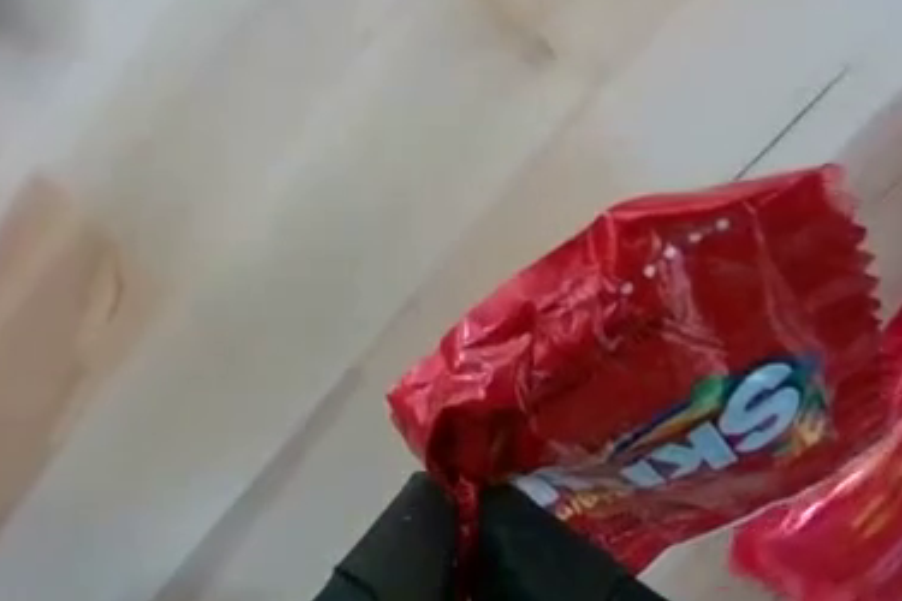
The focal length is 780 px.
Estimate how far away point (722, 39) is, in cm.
15.3
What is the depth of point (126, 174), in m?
0.18
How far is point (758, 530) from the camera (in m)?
0.17
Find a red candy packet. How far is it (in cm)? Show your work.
Position in the image: (653, 385)
Edge pixels: (443, 480), (867, 268)
Size in the image = sqrt((867 - 443)^2 + (480 - 268)^2) = 474 px
Physical size: about 6.2 cm
Depth = focal length * physical size / size in the image = 780 * 6.2 / 474 = 10.2 cm
